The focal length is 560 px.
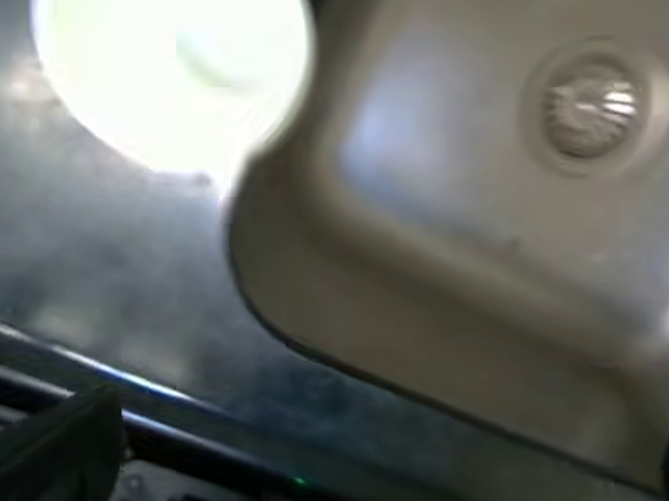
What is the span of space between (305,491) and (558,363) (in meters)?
0.234

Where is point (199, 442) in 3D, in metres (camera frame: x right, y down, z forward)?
(-0.073, 0.105, 0.318)

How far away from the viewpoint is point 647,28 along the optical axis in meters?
0.384

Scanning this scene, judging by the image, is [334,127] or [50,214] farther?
[334,127]

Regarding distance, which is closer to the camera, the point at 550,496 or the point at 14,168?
the point at 14,168

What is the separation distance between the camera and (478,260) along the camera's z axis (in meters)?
0.455

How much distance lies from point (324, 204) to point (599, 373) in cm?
27.4

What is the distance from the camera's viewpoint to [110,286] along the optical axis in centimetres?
29.7

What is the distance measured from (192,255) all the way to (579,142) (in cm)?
30.9

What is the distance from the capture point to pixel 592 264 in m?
0.458

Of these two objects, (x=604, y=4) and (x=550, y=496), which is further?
(x=604, y=4)

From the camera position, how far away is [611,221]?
44.5 centimetres

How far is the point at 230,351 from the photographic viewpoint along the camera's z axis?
311 mm

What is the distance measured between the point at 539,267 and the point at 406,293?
125mm

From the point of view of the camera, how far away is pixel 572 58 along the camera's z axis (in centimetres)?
39.7

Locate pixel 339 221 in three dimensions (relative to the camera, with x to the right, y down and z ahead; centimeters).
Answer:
(0.5, -2.3, 43.6)

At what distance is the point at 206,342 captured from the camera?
309 mm

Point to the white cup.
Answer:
[173, 41]
